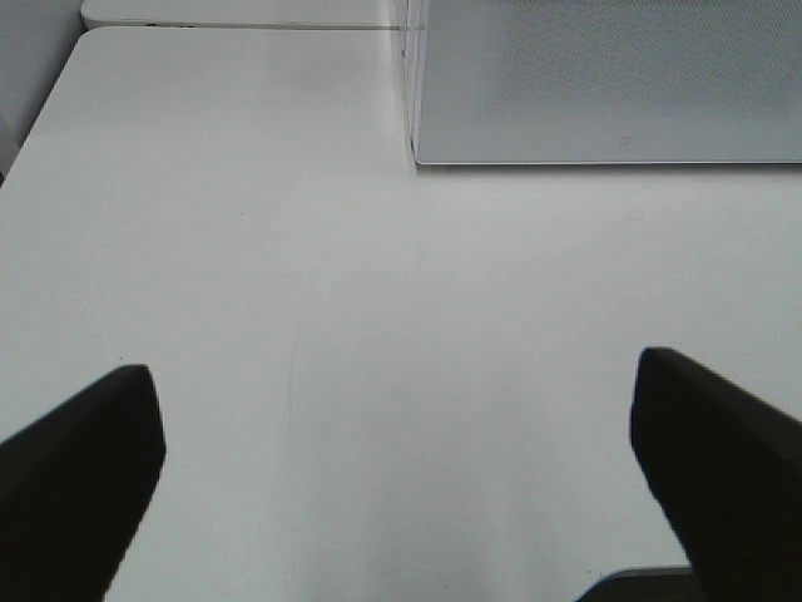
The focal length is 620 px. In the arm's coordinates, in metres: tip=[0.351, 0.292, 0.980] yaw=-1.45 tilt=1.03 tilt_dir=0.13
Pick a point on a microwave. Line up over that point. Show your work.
Microwave: at (602, 82)
Where the gripper would land: below the picture
Gap right in the picture ≈ 0.158 m
Gap up in the picture ≈ 0.360 m
Picture right, in the arm's axes = (cos(yaw), sin(yaw)) = (cos(-1.45), sin(-1.45)) = (0.121, -0.993)
Picture up, in the arm's axes = (-sin(yaw), cos(yaw)) = (0.993, 0.121)
Move = gap right · picture right + gap up · picture up = 0.158 · (0.121, -0.993) + 0.360 · (0.993, 0.121) = (0.377, -0.113) m
Goal = tip + move = (0.351, 0.292) + (0.377, -0.113) = (0.728, 0.179) m
Distance to move = √(0.377² + (-0.113)²) = 0.394 m
Lined up before the move (within 0.02 m)? 0.394 ≥ 0.02, so no
